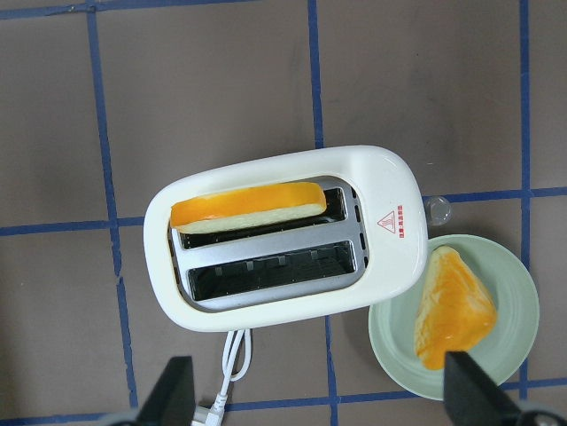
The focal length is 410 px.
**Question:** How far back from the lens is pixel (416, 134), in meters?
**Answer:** 0.472 meters

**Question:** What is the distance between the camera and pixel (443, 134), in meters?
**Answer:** 0.472 meters

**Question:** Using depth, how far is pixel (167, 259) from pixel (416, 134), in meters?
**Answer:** 0.313 meters

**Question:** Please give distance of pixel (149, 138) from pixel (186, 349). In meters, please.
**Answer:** 0.255 meters

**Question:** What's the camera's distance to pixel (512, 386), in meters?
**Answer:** 0.510 meters

